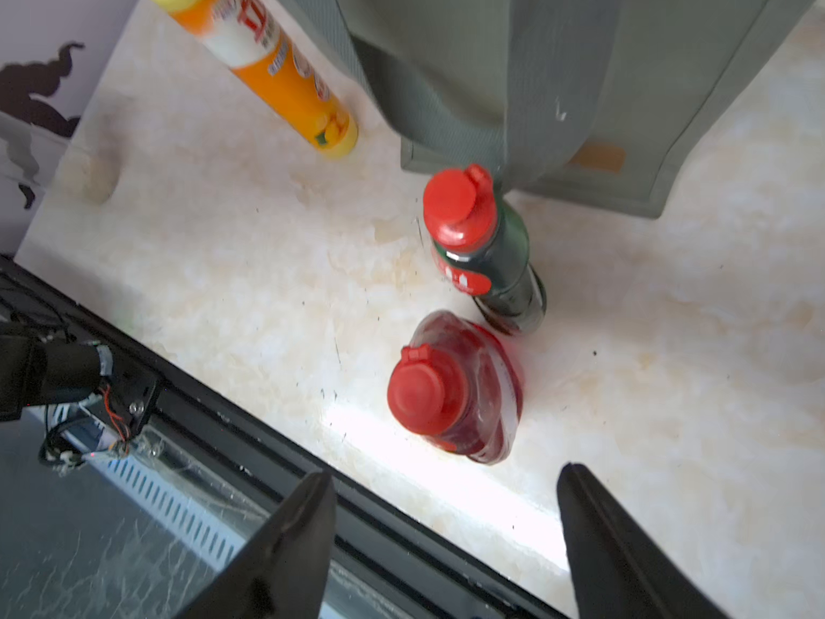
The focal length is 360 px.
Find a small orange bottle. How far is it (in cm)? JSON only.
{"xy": [214, 4], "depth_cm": 23.7}
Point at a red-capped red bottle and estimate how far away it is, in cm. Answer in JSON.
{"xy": [454, 384], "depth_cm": 13.4}
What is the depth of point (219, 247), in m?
0.431
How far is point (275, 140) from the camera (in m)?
0.439
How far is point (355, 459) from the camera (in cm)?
34.3
